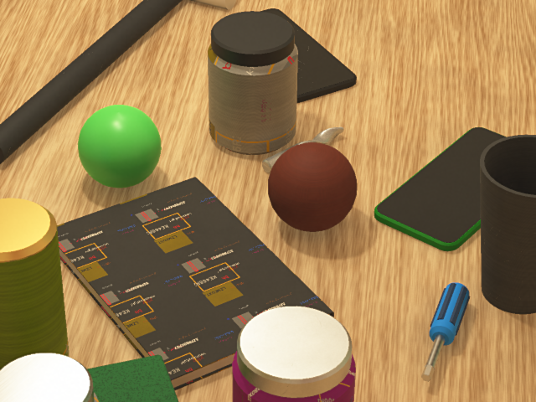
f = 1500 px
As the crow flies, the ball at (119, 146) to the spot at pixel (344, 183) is 180 mm.
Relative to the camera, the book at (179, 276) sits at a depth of 1100 mm.
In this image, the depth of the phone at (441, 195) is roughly 1190 mm.
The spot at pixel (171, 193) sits 1184 mm from the camera.
